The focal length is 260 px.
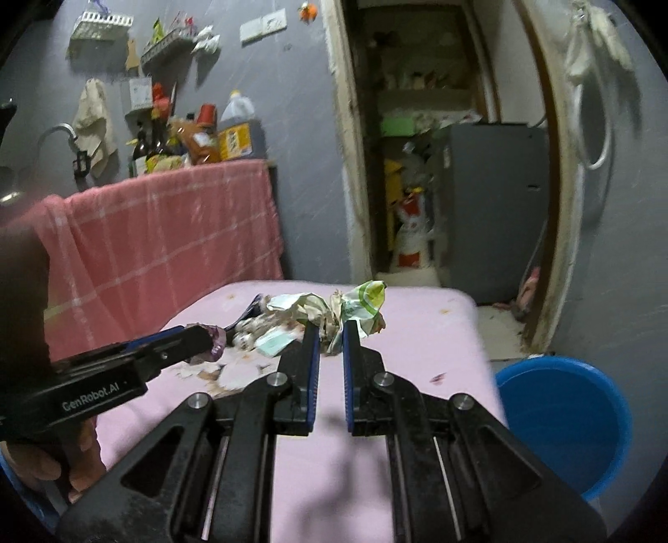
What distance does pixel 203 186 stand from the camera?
0.452 m

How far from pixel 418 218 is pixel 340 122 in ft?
3.482

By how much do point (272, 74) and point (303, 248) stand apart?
1.908 feet

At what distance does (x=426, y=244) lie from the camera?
1602 millimetres

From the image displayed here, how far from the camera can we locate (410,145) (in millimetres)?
1474

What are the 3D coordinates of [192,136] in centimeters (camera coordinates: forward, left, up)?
(60.5, 39.9, 37.6)

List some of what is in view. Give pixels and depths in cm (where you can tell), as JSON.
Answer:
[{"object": "blue bucket", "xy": [564, 422]}, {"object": "purple wrapper", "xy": [218, 343], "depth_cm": 15.7}, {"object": "doorway", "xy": [439, 167], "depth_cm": 116.7}, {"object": "pink checked cloth", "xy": [167, 234], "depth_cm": 37.9}]

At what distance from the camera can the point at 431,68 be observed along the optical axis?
1.409 metres

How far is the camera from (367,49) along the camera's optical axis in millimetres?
1186

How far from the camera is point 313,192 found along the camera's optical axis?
0.744m

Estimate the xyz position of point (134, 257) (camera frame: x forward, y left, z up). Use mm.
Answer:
(317, 304, 13)

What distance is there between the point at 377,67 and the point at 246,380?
2.125 meters

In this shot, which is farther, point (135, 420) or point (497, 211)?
point (497, 211)

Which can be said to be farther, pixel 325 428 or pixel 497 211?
pixel 497 211

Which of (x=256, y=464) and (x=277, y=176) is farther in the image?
(x=277, y=176)

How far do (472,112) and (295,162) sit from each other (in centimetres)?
160.5

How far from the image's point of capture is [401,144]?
152.1cm

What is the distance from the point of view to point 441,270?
1.322m
